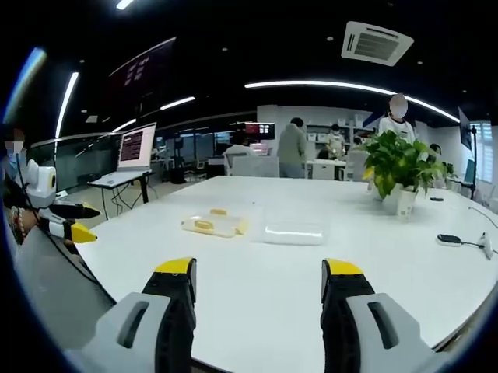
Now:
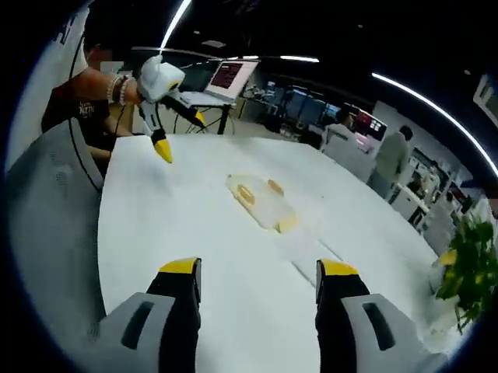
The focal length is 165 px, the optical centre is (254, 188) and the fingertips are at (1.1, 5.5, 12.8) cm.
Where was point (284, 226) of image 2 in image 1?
[242, 229]
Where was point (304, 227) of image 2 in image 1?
[255, 222]
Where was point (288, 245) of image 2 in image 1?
[253, 237]
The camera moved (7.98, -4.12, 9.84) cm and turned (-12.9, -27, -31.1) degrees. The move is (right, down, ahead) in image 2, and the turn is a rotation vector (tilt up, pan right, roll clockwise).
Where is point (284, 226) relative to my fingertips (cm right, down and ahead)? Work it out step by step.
In image 1: (242, 229)
Lens distortion: small
Corrected for the turn = (242, 229) rotated by (12.9, 27, 31.1) degrees = (308, 202)
Parallax in x = 308 − 284 = 24 px
Pixels from centre = 308 − 254 = 54 px
Depth = (focal length × move right − pixels from centre × move ahead) / parallax = (165 × 7.98 − 54 × 9.84) / 24 = (1316.7 − 531.36) / 24 = 785.34 / 24 = 32.7 cm
Right of the camera ≈ 6.0 cm
Down from the camera ≈ 7.8 cm
Offset = (right, down, depth) − fingertips = (6.0, 7.8, 32.7) − (1.1, 5.5, 12.8) = (4.9, 2.3, 19.9) cm
Is that point where the fingertips would close? no
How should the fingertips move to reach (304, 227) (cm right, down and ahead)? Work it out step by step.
In image 1: (255, 222)
Lens distortion: small
Corrected for the turn = (255, 222) rotated by (12.9, 27, 31.1) degrees = (325, 204)
Parallax in y = 204 − 227 = -23 px
Pixels from centre = 204 − 188 = 16 px
Depth = (focal length × move down − pixels from centre × move ahead) / parallax = (165 × (-4.12) − 16 × 9.84) / (-23) = (-679.8 − 157.44) / (-23) = -837.24 / (-23) = 36.4 cm
Right of the camera ≈ 11.5 cm
Down from the camera ≈ 9.0 cm
Offset = (right, down, depth) − fingertips = (11.5, 9.0, 36.4) − (1.1, 5.5, 12.8) = (10.4, 3.5, 23.6) cm
Is that point where the fingertips would close? no
